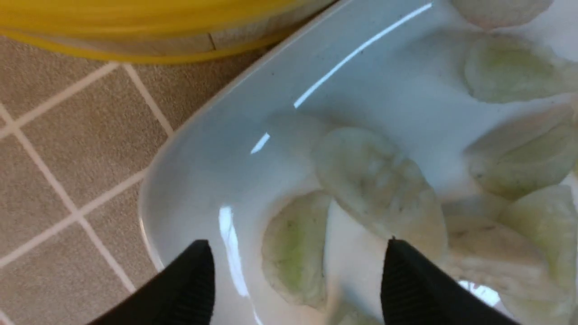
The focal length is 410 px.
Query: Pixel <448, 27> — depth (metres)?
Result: 0.157 metres
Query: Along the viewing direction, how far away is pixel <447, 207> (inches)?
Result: 6.7 inches
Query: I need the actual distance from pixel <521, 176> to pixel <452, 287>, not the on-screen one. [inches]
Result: 4.1 inches
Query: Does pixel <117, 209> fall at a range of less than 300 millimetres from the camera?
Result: Yes
